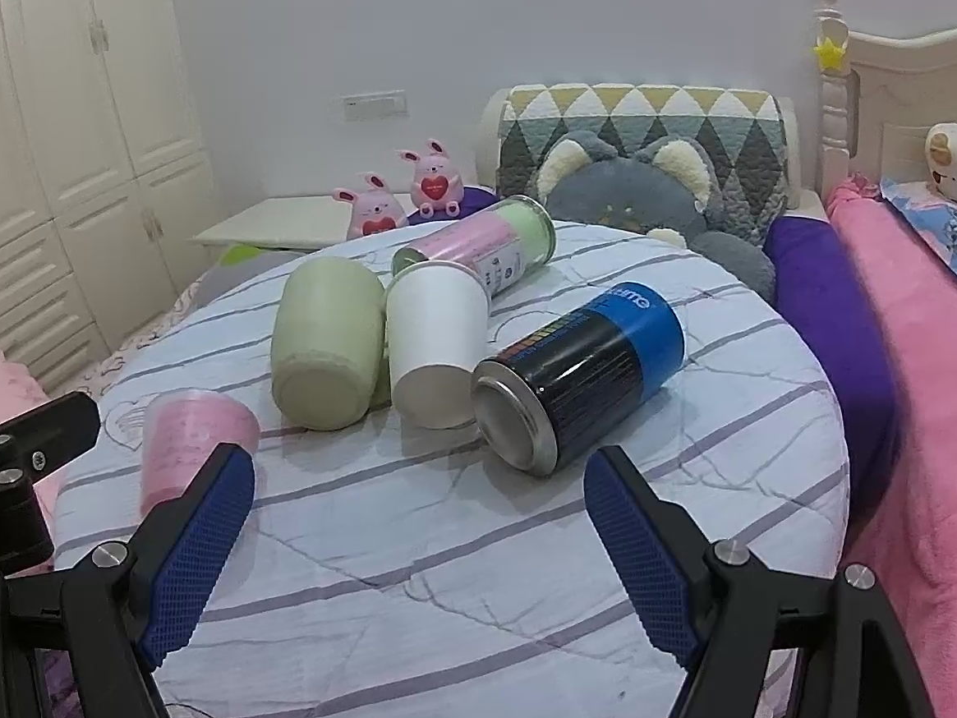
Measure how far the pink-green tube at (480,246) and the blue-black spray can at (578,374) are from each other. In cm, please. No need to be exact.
Around 18 cm
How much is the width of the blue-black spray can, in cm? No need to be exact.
Around 6 cm
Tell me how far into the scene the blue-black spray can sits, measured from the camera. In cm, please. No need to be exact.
Around 23 cm
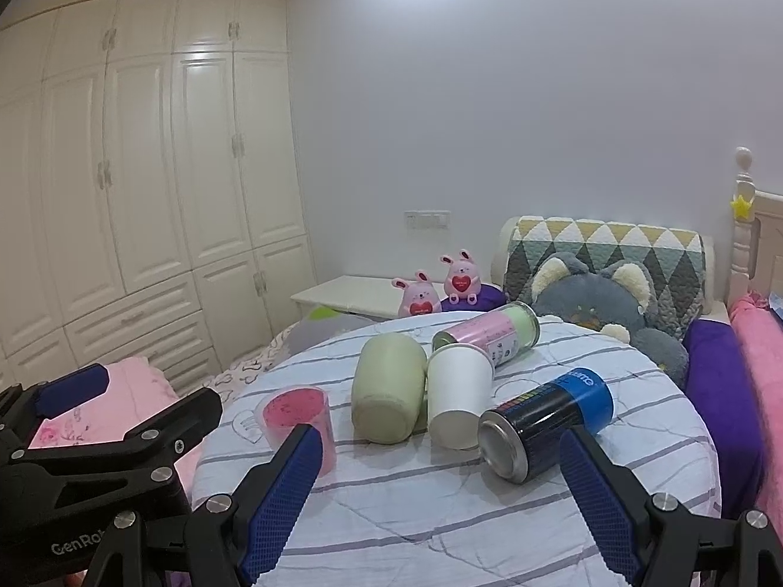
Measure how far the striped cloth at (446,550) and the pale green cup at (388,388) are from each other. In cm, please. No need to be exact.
Around 16 cm
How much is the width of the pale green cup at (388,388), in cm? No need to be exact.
Around 7 cm
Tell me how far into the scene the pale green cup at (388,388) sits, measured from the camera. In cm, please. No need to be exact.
Around 33 cm
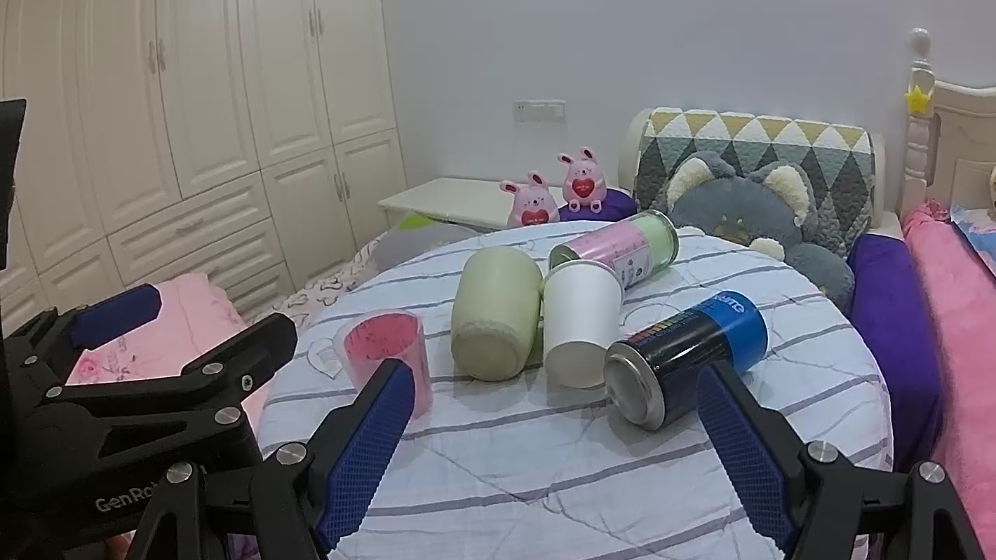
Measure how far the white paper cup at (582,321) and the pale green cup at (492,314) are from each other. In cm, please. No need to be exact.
Around 7 cm
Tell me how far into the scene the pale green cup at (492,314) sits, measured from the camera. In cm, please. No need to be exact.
Around 33 cm
